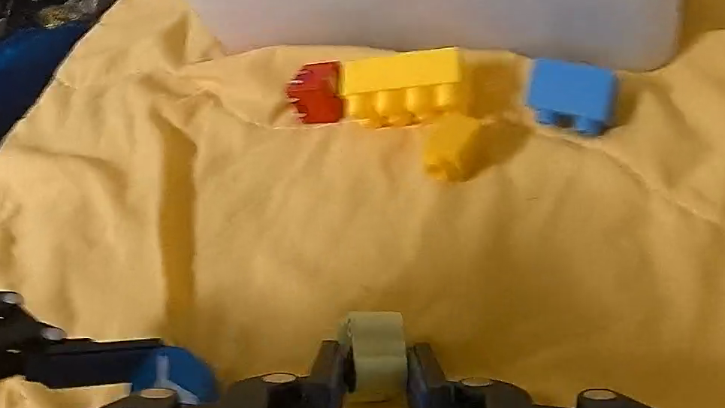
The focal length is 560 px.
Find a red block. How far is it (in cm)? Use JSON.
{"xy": [312, 88], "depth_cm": 22.3}
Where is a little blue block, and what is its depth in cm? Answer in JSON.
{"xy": [567, 95], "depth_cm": 17.5}
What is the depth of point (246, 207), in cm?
22.7
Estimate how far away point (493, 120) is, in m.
0.200
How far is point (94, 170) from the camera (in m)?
0.281
